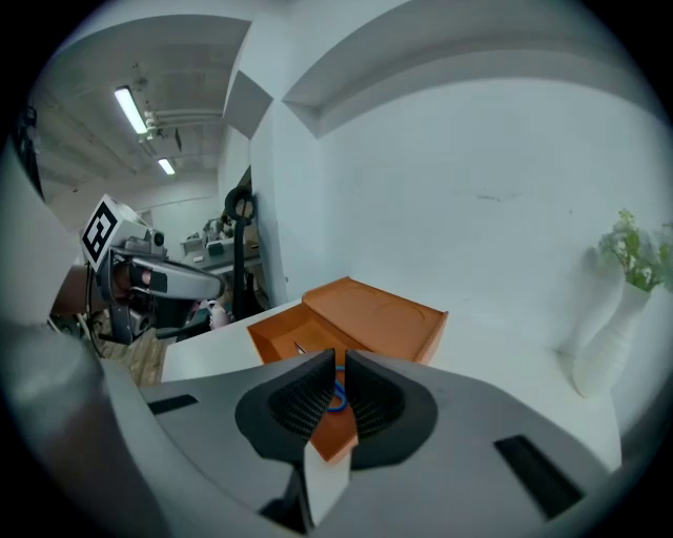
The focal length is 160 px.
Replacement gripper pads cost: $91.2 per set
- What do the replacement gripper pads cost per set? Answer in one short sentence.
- The replacement gripper pads cost $91.2 per set.
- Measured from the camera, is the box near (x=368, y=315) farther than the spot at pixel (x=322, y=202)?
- nope
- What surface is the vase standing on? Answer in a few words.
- A white tabletop
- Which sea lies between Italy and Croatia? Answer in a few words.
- The Adriatic Sea
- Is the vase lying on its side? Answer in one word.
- No
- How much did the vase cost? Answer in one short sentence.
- The photo doesn't show how much the vase cost.
